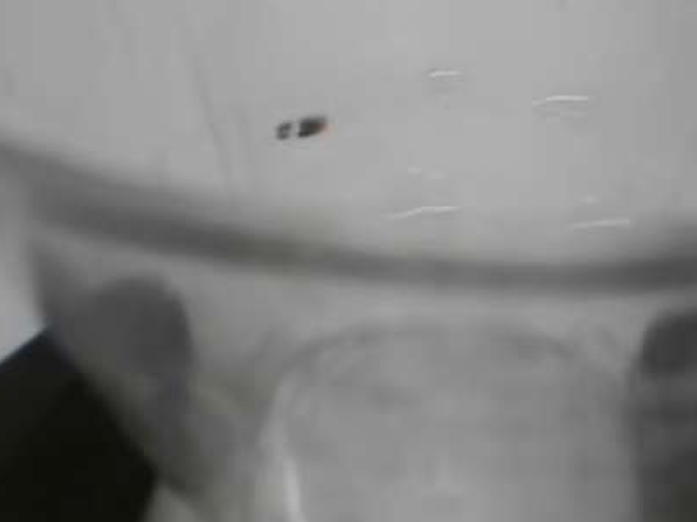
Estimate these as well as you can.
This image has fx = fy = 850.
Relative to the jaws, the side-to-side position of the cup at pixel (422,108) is 0.2 cm to the right.
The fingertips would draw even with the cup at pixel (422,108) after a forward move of 5.9 cm.
